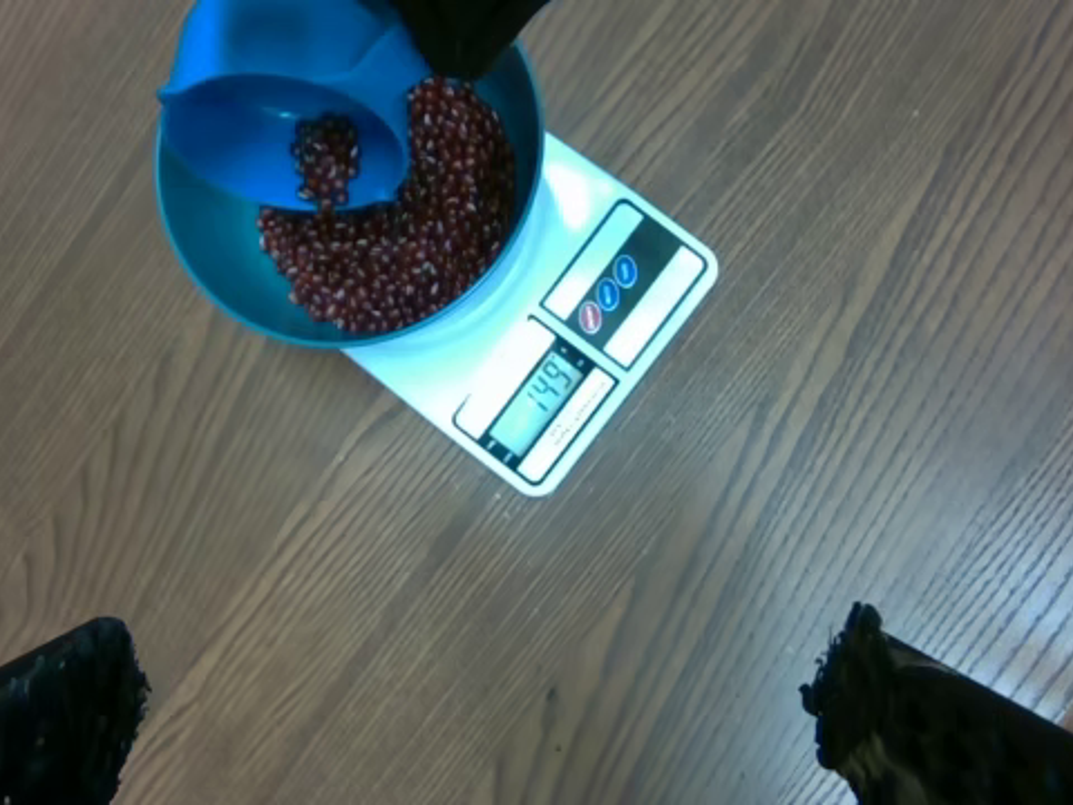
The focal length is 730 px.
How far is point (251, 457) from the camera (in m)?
0.402
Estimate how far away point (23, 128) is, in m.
0.438
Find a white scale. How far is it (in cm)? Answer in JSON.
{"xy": [519, 372], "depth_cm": 36.4}
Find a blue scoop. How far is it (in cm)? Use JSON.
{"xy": [285, 63], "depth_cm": 22.6}
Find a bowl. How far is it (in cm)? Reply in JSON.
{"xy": [211, 220], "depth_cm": 33.1}
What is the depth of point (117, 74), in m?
0.431
